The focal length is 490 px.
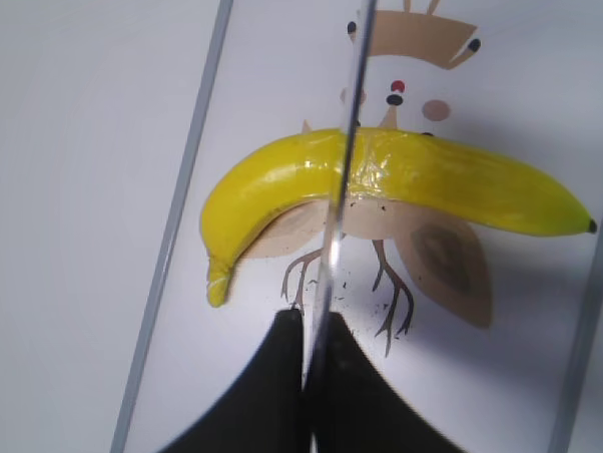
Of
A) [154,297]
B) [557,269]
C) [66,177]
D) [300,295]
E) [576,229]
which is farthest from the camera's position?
[66,177]

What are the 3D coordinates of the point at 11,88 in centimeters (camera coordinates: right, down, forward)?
(-18.5, -8.8, 31.4)

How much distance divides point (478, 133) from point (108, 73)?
8.46 inches

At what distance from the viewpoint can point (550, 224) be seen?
20.7cm

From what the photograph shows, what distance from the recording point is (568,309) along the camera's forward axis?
0.231m

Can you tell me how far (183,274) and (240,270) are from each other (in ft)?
0.114

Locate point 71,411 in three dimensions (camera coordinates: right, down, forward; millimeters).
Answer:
(-140, 112, 303)

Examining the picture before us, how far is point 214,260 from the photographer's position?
10.06 inches

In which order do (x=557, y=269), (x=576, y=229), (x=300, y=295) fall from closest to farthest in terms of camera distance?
(x=576, y=229) < (x=557, y=269) < (x=300, y=295)

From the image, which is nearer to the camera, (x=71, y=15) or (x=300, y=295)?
(x=300, y=295)

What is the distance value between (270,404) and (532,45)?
0.738 ft

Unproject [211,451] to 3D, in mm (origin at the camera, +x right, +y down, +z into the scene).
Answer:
(-12, 29, 65)

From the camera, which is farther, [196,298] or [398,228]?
[196,298]

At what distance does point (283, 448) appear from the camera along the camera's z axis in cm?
6.7

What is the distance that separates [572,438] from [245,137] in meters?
0.220

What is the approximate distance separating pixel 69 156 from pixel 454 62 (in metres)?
0.229

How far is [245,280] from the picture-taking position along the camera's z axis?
0.269m

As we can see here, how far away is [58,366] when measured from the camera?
305 mm

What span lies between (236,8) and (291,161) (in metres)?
0.104

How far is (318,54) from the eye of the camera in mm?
259

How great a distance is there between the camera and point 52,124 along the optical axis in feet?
1.004

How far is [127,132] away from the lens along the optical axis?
0.292 metres
